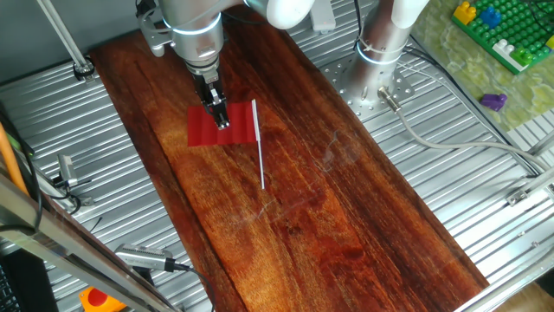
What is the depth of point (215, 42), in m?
0.727
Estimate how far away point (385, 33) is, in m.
0.986
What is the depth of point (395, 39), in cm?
99.9
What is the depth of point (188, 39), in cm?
69.9
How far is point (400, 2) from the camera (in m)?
0.879
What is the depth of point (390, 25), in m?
0.961
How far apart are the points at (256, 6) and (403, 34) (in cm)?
49.8
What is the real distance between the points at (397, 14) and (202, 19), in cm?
48.4
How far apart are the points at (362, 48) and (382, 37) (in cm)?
8.5
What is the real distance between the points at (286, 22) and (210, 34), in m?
0.144
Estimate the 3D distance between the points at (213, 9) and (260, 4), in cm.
8.9
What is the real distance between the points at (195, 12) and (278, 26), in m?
0.136
